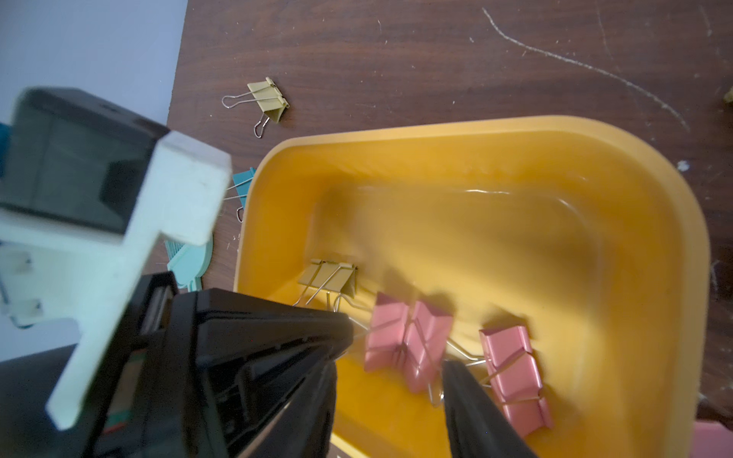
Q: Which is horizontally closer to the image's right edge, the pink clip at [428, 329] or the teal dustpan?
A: the pink clip
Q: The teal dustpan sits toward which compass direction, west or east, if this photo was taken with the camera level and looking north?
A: west
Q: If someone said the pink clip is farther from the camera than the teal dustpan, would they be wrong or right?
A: wrong
